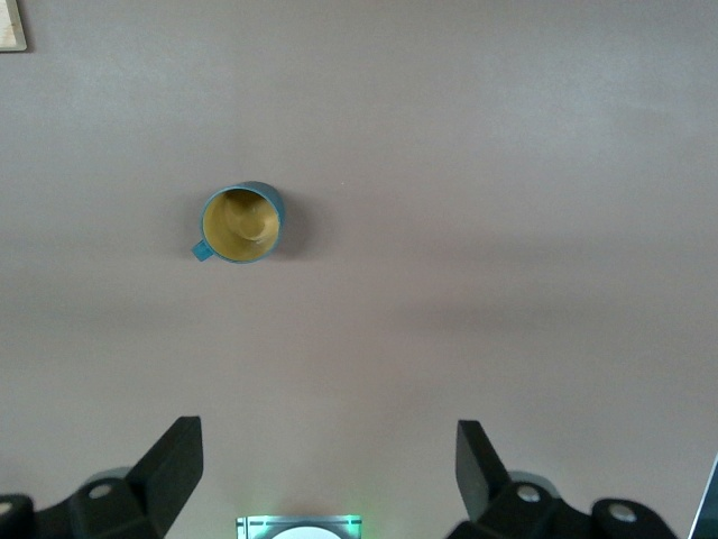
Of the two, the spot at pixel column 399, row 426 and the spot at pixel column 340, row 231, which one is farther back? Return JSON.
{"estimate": "spot at pixel column 399, row 426"}

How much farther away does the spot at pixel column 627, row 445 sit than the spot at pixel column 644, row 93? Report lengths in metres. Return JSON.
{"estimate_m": 0.147}

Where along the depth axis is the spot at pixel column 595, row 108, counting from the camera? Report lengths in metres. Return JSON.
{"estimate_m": 0.532}

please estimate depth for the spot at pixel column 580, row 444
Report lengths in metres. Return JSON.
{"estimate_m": 0.671}

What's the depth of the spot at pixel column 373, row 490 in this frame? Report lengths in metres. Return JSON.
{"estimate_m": 0.670}

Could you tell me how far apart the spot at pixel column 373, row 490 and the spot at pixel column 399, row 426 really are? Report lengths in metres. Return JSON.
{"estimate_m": 0.121}

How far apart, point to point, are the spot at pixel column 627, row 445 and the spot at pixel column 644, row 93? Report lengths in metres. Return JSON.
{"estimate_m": 0.519}

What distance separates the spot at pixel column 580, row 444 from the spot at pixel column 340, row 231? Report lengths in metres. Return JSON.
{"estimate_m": 0.501}

